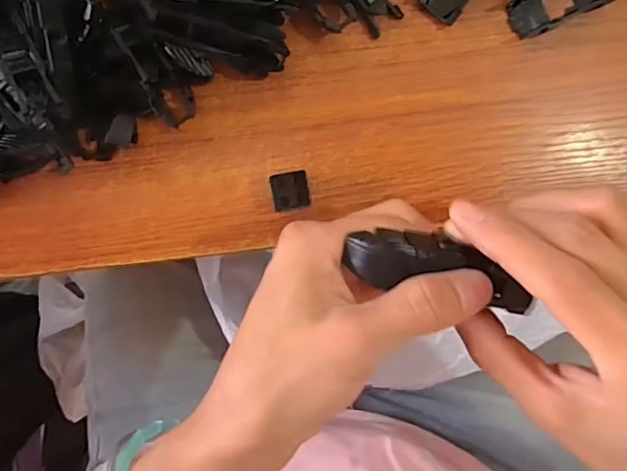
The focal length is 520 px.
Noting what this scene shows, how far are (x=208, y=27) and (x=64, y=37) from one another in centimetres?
6.7

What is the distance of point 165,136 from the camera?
280 millimetres

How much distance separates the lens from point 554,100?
27.8cm

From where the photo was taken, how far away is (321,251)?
0.650 ft

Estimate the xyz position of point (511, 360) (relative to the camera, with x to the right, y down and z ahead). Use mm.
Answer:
(72, 44, 194)

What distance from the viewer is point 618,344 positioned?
0.16 metres

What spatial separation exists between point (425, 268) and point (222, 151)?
0.14m

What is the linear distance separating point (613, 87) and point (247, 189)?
0.21 meters

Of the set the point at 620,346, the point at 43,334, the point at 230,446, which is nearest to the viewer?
the point at 620,346

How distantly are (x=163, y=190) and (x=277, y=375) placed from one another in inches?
5.57

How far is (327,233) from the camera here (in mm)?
201

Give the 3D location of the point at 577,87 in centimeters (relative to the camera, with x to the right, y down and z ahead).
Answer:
(14.5, -8.2, 27.8)

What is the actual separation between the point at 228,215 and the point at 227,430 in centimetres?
12.3

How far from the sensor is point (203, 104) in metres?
0.28

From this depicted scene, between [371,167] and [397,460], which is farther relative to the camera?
[397,460]

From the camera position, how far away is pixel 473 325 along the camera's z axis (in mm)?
199

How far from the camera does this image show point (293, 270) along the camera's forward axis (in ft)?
0.64

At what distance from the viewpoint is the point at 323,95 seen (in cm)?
27.7

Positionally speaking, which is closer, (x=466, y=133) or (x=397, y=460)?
(x=466, y=133)

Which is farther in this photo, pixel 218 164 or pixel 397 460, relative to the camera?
pixel 397 460

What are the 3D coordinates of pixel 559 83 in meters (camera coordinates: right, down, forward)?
(0.135, -0.084, 0.277)

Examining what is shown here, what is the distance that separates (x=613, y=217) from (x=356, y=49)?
15.8cm

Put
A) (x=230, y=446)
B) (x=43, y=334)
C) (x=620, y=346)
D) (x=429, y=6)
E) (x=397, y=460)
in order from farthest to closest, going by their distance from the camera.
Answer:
(x=43, y=334), (x=397, y=460), (x=429, y=6), (x=230, y=446), (x=620, y=346)
